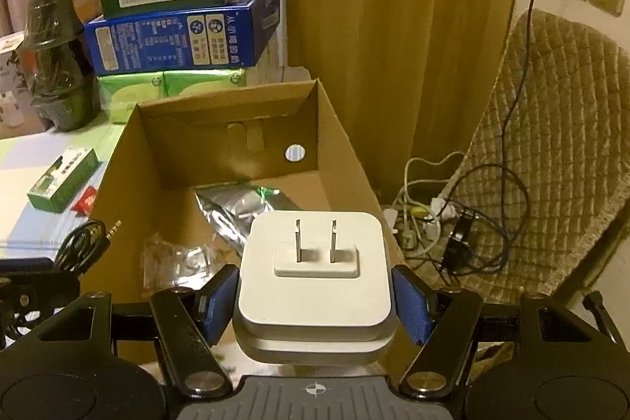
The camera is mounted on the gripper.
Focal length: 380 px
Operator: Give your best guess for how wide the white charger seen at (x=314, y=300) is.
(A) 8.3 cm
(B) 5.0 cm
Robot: B
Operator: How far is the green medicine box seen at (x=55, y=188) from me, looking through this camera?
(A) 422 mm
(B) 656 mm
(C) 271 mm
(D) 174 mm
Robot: A
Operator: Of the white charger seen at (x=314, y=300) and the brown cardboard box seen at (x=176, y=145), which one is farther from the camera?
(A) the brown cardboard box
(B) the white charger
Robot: A
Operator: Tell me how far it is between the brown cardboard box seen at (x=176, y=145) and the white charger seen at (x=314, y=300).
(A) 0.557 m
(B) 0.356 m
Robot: B
